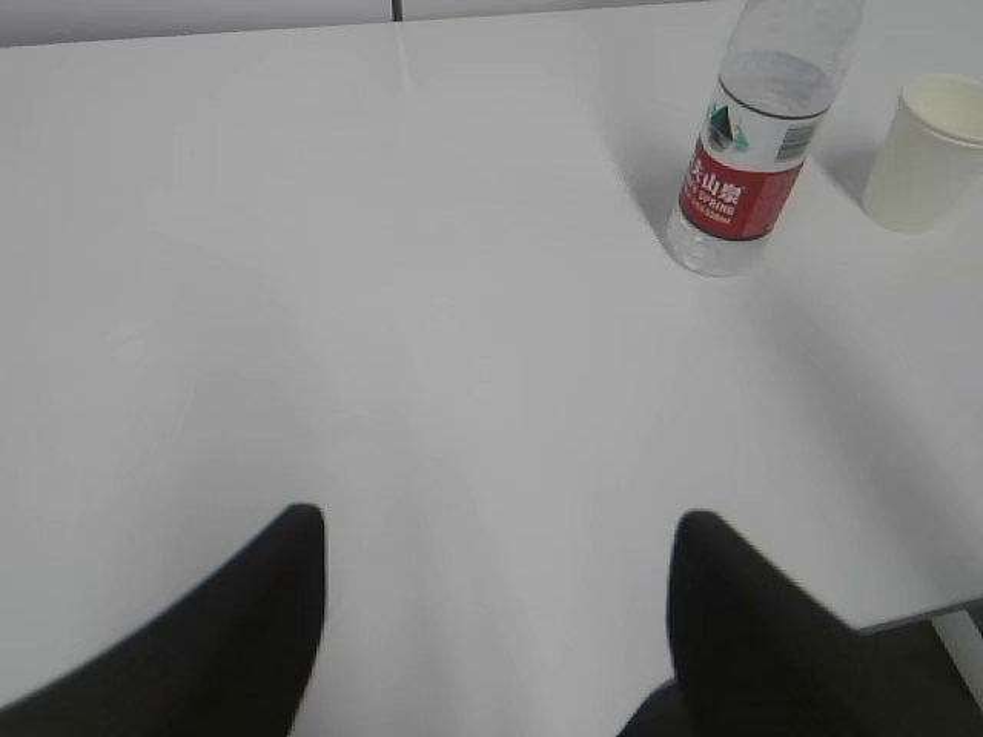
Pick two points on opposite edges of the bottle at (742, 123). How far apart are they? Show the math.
Physical span ~ 5.8 cm
Edges: (705, 111), (810, 146)
Apparent span = sqrt((810 - 705)**2 + (146 - 111)**2) = 111 px
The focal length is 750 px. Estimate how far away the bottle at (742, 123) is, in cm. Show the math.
Distance = focal length * physical span / apparent span = 750 * 5.8 / 111 = 39.2 cm
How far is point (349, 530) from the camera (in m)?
0.353
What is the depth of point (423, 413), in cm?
39.7
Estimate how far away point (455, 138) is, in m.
0.556
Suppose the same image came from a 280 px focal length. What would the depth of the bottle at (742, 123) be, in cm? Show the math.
Distance = focal length * physical span / apparent span = 280 * 5.8 / 111 = 14.6 cm
